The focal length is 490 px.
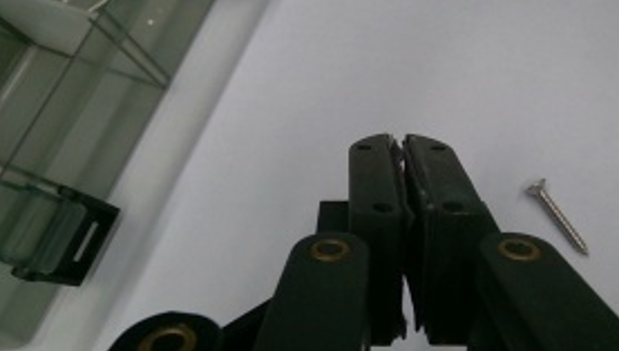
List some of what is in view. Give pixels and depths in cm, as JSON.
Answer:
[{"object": "loose screw", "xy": [559, 213], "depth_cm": 13.3}]

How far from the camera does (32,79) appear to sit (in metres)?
0.194

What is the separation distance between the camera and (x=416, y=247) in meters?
0.083

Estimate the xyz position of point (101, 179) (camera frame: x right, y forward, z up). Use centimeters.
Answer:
(-6.6, 16.3, -0.1)

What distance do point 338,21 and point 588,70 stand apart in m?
0.085

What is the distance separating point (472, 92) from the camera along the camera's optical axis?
0.152m

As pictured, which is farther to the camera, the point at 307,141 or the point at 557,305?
the point at 307,141

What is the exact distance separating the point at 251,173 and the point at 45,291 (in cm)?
7.2

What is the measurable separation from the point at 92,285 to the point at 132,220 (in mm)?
23

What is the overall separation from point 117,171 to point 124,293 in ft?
0.133

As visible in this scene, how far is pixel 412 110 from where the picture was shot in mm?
155

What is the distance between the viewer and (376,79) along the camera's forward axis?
6.36 inches

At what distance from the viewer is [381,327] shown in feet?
0.266

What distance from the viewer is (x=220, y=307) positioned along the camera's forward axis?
0.495 ft

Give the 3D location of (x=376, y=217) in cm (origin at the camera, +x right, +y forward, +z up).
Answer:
(1.1, 8.0, -0.7)

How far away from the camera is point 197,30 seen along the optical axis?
0.182 meters

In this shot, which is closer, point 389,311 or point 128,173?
point 389,311

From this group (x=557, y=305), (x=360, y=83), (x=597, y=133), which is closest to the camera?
(x=557, y=305)
